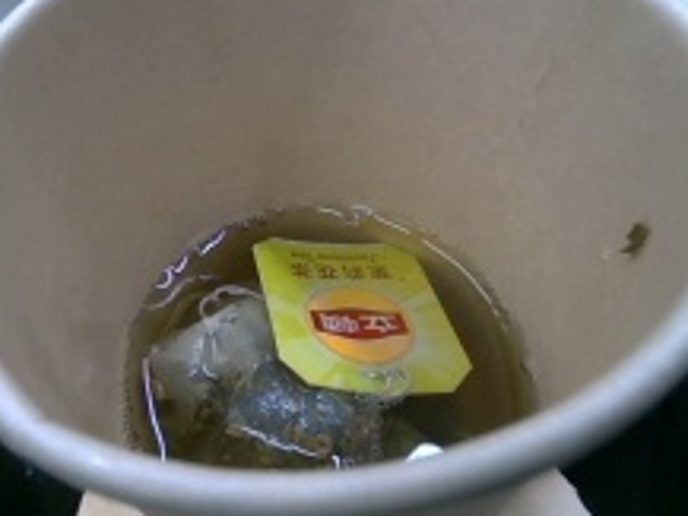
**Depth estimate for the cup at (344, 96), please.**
11.5 centimetres

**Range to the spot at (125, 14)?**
8.6 centimetres

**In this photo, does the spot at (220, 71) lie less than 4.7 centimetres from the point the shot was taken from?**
no

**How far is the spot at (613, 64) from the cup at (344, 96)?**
4.5 centimetres

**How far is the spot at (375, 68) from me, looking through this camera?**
10.8 centimetres

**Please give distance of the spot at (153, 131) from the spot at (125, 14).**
2.0 centimetres

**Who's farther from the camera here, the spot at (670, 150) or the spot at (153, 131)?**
the spot at (153, 131)

